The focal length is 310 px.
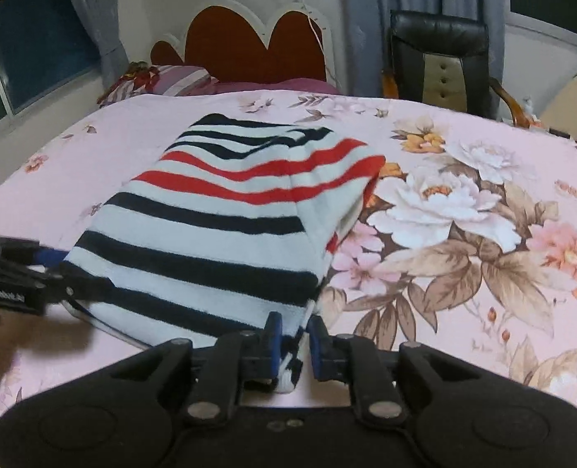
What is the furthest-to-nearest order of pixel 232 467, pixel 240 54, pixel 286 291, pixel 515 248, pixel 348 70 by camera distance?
1. pixel 240 54
2. pixel 348 70
3. pixel 515 248
4. pixel 286 291
5. pixel 232 467

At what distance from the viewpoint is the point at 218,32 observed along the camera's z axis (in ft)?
5.22

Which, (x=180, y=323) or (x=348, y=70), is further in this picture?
(x=348, y=70)

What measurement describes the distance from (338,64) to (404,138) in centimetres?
138.6

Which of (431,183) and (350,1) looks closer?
(431,183)

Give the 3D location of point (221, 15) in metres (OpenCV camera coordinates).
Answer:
(-0.421, -1.353, 1.516)

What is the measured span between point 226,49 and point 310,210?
1880 millimetres

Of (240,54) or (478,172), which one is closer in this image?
(478,172)

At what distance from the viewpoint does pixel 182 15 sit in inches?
62.98

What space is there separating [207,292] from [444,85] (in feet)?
4.38

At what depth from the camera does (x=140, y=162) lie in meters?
0.41

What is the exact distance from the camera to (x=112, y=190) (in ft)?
1.21

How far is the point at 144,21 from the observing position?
5.665ft

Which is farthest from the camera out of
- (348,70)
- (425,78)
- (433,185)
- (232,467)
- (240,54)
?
(240,54)

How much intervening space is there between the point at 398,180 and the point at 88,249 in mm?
286

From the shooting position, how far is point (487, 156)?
0.979 ft

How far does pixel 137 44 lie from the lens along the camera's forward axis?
176.6 centimetres

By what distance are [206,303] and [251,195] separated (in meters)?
0.09

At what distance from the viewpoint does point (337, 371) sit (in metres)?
0.09

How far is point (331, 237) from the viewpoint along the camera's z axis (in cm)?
18.8

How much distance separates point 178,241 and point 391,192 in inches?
7.49

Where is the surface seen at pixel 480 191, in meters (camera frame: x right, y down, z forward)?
(0.186, -0.044, 0.256)

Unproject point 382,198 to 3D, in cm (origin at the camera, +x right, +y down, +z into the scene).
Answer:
(8.5, -3.3, 26.8)
